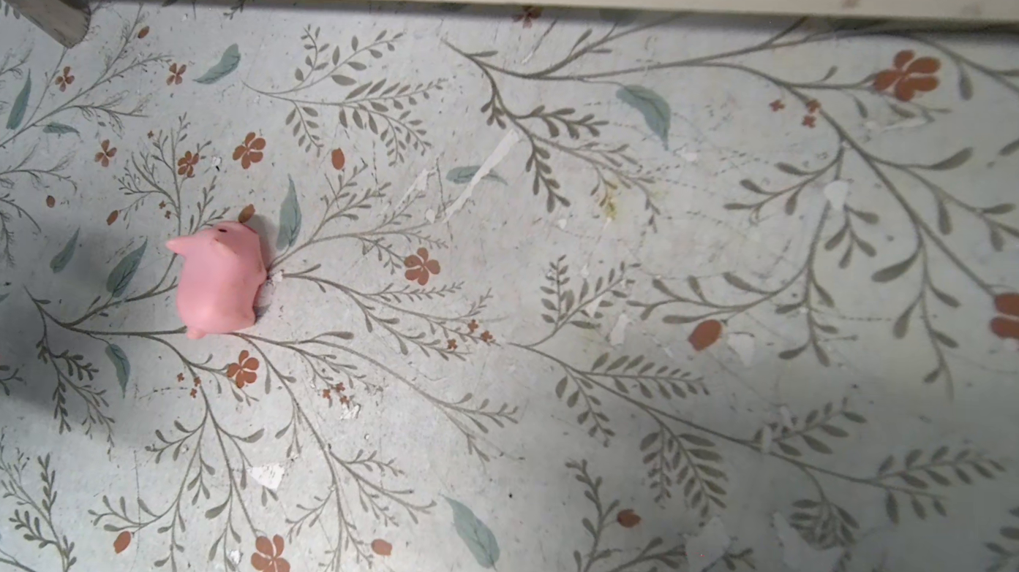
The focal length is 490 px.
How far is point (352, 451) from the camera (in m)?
0.190
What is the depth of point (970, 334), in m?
0.137
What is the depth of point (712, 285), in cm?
15.9
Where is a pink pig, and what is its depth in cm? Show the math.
Pixel: (223, 273)
Edge pixels: (178, 286), (264, 269)
Apparent size = √((264 − 178)² + (286 − 269)²) = 88 px
Real size ≈ 3.4 cm
Depth = focal length × real size ÷ apparent size = 490 × 3.4 ÷ 88 = 18.9 cm
